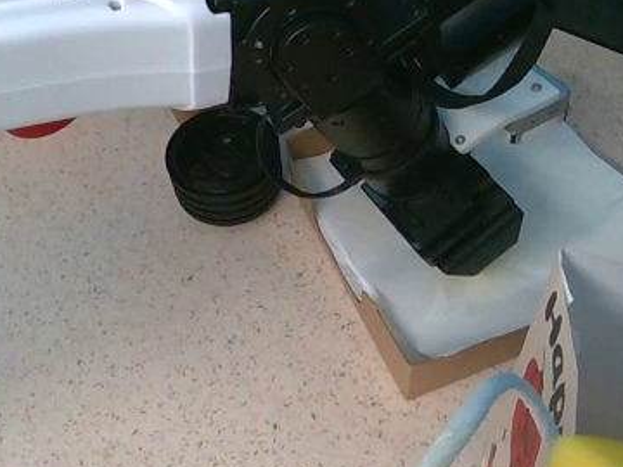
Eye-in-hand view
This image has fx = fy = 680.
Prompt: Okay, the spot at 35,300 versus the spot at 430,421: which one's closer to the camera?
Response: The spot at 430,421

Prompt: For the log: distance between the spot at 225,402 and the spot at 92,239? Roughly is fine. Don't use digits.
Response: One hundred eighty-eight millimetres

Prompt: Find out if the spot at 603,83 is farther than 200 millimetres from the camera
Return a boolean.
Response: True

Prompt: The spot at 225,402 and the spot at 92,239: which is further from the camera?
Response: The spot at 92,239

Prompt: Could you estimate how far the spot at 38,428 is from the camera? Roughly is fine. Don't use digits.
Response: Four hundred sixty-four millimetres

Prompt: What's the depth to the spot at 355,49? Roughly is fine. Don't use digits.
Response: Two hundred ninety millimetres

